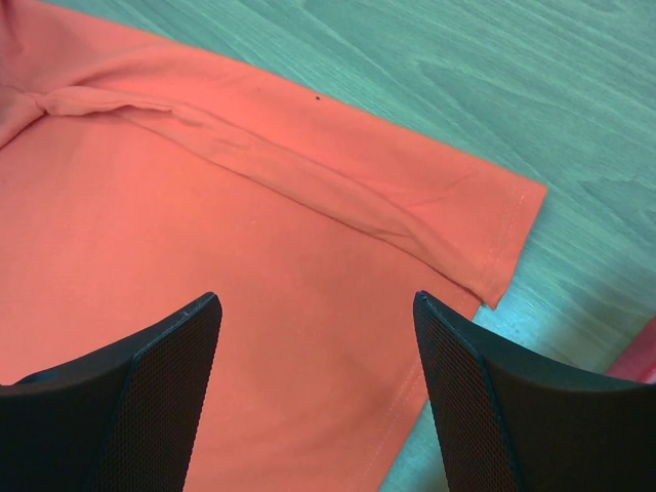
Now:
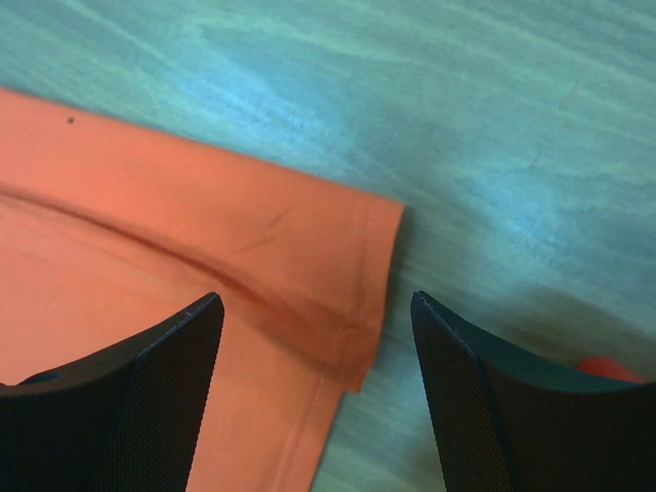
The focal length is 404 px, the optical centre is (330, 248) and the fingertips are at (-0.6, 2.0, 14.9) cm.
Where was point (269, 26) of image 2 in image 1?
[466, 69]
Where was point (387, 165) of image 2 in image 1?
[532, 165]
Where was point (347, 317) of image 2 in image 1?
[492, 257]
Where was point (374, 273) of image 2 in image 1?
[518, 230]
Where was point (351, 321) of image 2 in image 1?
[494, 260]
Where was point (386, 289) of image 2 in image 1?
[524, 243]
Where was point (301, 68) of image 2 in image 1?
[484, 97]
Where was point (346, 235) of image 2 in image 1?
[501, 203]
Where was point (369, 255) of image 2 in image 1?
[517, 217]
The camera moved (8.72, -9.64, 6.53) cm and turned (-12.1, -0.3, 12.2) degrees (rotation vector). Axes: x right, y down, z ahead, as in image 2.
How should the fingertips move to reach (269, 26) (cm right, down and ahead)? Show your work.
Same point in image 1: (466, 69)
Lens distortion: small
With the camera's turn undone = (466, 69) rotated by (12.1, 0.3, -12.2) degrees = (431, -76)
Parallax in x = 431 − 269 = 162 px
Pixels from centre = 431 − 330 = 101 px
Depth = (focal length × move right − pixels from centre × move ahead) / parallax = (404 × 8.72 − 101 × 6.53) / 162 = (3522.88 − 659.53) / 162 = 2863.35 / 162 = 17.7 cm
Right of the camera = (x − centre x) × depth / focal length = (269 − 330) × 17.7 / 404 = -2.7 cm
Down from the camera = (y − centre y) × depth / focal length = (26 − 248) × 17.7 / 404 = -9.7 cm
From the fingertips = (right, down, depth) − fingertips = (-2.7, -9.7, 17.7) − (-0.6, 2.0, 14.9) = (-2.1, -11.7, 2.8) cm
Would closing now pinch that exact spot? no
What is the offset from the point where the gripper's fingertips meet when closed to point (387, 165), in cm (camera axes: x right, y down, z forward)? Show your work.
Same point in image 1: (532, 165)
Lens distortion: small
With the camera's turn undone = (532, 165) rotated by (12.1, 0.3, -12.2) degrees = (518, 25)
Parallax in y = 25 − 165 = -140 px
Pixels from centre = 25 − 248 = -223 px
Depth = (focal length × move down − pixels from centre × move ahead) / parallax = (404 × (-9.64) − (-223) × 6.53) / (-140) = (-3894.56 − (-1456.19)) / (-140) = -2438.37 / (-140) = 17.4 cm
Right of the camera = (x − centre x) × depth / focal length = (387 − 330) × 17.4 / 404 = 2.5 cm
Down from the camera = (y − centre y) × depth / focal length = (165 − 248) × 17.4 / 404 = -3.6 cm
From the fingertips = (right, down, depth) − fingertips = (2.5, -3.6, 17.4) − (-0.6, 2.0, 14.9) = (3.1, -5.6, 2.5) cm
Would closing now pinch that exact spot? no
